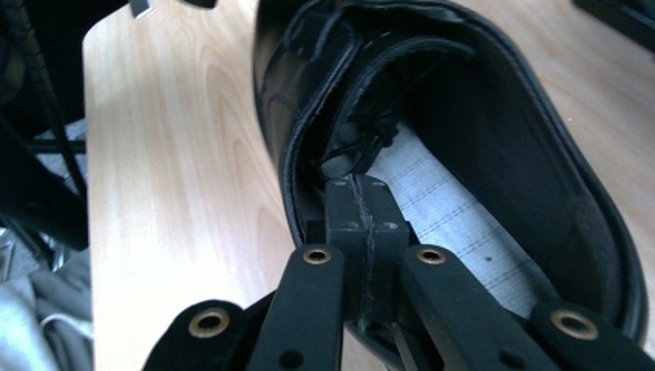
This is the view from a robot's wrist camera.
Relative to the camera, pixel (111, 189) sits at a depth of 25.3cm.
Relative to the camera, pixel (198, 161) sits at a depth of 23.9cm.
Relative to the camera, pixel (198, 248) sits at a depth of 20.8cm.
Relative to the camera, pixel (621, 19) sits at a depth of 18.2cm.
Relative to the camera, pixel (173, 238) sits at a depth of 21.6cm.
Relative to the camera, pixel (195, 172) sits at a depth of 23.5cm.
